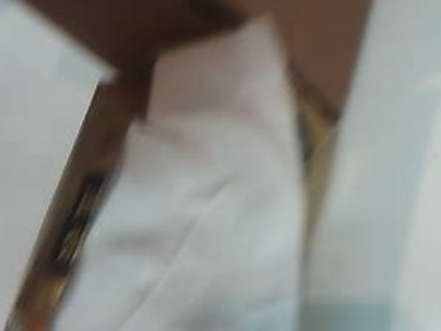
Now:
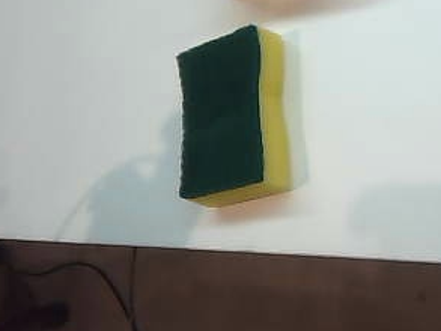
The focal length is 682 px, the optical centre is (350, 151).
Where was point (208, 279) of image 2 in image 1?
out of view
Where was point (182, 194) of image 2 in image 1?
out of view
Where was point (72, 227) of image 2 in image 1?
out of view
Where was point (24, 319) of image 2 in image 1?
out of view
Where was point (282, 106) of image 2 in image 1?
out of view
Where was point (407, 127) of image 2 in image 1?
out of view
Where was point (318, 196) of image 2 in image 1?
out of view
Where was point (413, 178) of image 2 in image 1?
out of view
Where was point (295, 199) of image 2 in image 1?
out of view
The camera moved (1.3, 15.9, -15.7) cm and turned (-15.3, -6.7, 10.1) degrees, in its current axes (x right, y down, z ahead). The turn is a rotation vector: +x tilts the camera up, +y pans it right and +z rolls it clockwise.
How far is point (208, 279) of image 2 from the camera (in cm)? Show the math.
Same point in image 1: out of view, so can't triangulate
Depth by eye ≈ 153.7 cm
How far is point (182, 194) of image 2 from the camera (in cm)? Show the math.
Same point in image 1: out of view, so can't triangulate
Depth by eye ≈ 44.0 cm
